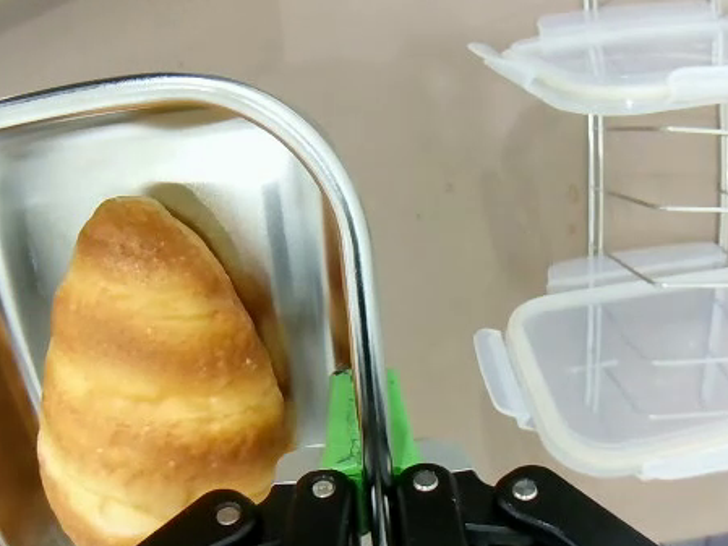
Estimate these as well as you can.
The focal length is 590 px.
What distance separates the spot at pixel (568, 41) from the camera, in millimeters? 320mm from the camera.
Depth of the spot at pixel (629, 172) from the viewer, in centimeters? Approximately 34.4cm.
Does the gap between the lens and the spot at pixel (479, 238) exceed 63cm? No
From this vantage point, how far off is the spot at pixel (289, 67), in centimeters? About 36.0cm.
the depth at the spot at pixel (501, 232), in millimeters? Close to 367mm.
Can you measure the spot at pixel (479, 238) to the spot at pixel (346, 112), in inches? Just about 4.6in.
